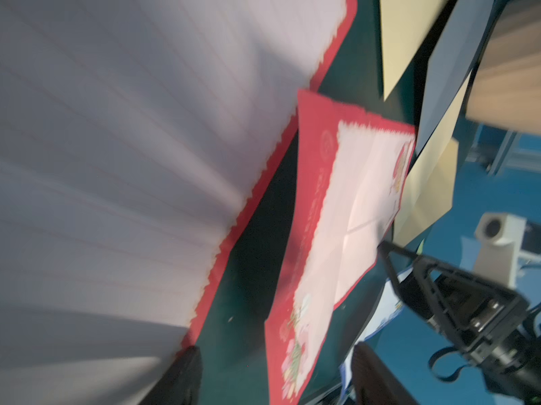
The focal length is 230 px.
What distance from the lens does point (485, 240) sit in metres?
0.242

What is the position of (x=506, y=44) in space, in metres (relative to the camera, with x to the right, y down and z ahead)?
(0.322, -0.201, 0.313)

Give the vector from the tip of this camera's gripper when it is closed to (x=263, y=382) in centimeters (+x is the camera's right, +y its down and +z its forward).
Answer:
(-0.8, 8.0, 8.3)

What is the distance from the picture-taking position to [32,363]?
62 mm

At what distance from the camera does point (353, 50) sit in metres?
0.119

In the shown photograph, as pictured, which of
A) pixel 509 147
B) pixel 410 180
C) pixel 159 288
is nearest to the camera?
pixel 159 288

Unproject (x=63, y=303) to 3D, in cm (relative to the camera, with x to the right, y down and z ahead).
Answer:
(-5.7, 2.6, 6.3)

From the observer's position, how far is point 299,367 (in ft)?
0.476

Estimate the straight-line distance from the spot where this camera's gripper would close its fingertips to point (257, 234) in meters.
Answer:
0.047

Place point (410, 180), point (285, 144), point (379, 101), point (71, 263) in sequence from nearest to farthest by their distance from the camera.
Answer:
point (71, 263), point (285, 144), point (379, 101), point (410, 180)

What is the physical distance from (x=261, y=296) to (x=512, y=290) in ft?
0.738

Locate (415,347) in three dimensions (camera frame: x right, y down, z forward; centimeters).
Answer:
(40.0, 37.5, 58.9)

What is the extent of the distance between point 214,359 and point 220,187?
93 mm

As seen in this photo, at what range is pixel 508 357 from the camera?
0.662 feet

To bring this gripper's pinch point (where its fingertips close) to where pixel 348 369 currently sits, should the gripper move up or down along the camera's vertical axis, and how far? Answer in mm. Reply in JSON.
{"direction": "down", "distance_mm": 190}

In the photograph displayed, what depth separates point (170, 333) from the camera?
0.302ft

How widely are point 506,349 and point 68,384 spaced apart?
32.8 cm

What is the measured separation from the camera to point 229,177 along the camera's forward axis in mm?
89

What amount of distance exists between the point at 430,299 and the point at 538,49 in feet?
1.108

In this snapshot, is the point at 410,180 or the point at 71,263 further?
the point at 410,180

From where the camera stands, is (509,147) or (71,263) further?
(509,147)

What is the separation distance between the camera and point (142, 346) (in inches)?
3.33

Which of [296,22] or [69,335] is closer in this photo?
[69,335]

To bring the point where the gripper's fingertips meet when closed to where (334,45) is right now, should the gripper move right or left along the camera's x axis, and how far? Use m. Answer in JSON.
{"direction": "right", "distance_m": 0.027}

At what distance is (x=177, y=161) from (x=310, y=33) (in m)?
0.072

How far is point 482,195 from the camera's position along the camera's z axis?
63.9cm

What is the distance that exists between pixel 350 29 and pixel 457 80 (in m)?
0.243
